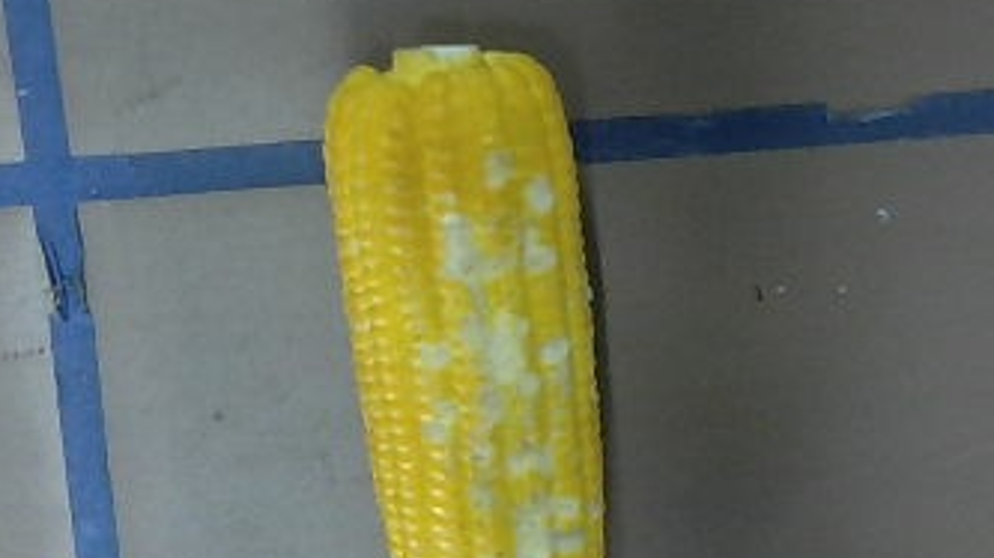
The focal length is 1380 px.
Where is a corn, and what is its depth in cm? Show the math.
Position in the image: (446, 153)
Edges: (374, 466), (599, 434)
Size in the image = √((599 − 374)² + (466 − 434)²) = 227 px
Actual size ≈ 4.7 cm
Depth = focal length × actual size ÷ size in the image = 1380 × 4.7 ÷ 227 = 28.6 cm
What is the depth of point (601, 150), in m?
0.314
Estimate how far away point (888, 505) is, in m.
0.332
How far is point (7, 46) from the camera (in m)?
0.305
